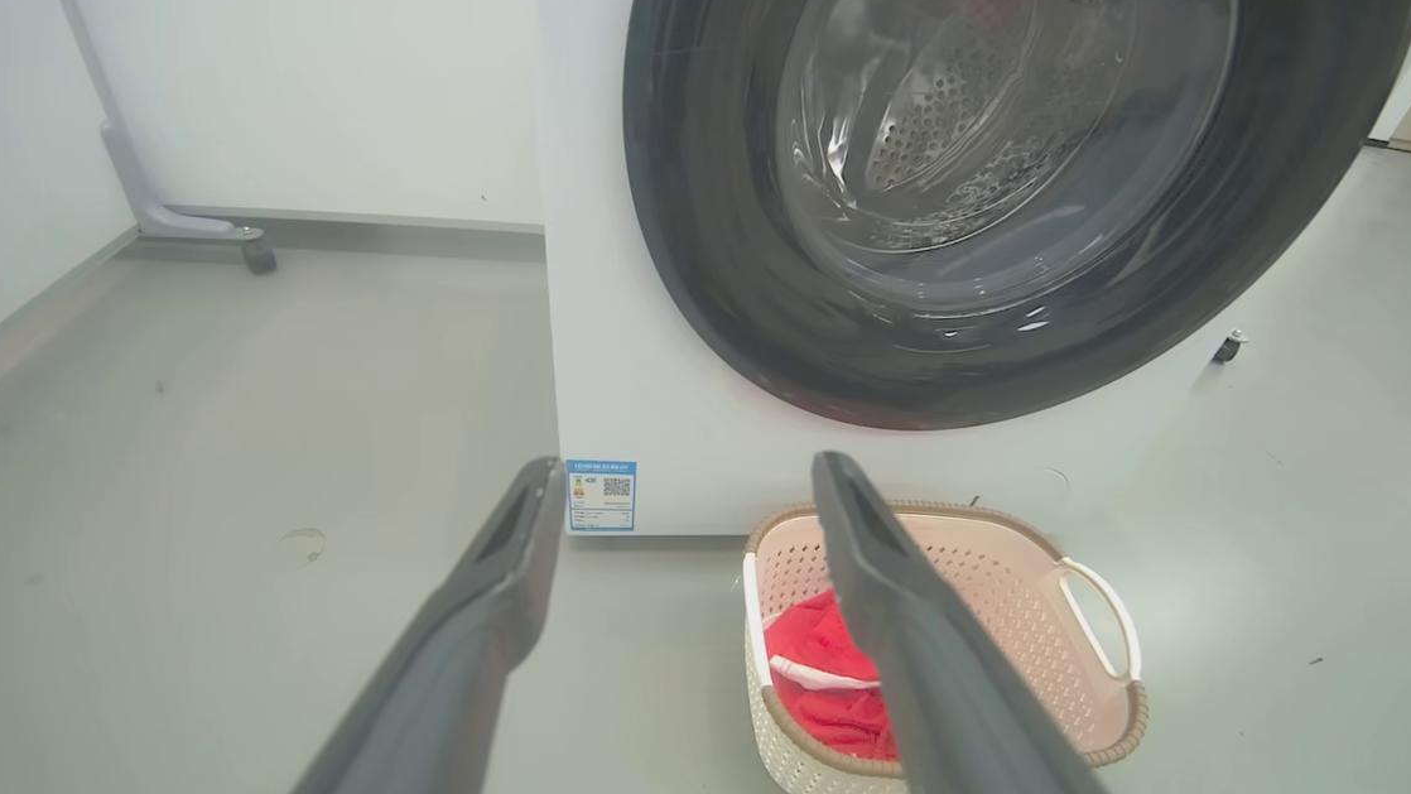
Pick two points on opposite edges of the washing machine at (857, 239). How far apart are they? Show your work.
Physical span ≈ 53.6 cm
Opposite edges: (545, 239), (1291, 239)
Span in the image = 1291 − 545 = 746 px
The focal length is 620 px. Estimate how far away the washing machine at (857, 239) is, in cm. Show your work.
Depth = focal length × physical span ÷ span in the image = 620 × 53.6 ÷ 746 = 44.5 cm
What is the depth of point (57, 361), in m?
0.88
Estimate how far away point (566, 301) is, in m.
0.48
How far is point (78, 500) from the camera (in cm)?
69.6
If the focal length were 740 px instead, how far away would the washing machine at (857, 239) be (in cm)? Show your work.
Depth = focal length × physical span ÷ span in the image = 740 × 53.6 ÷ 746 = 53.2 cm
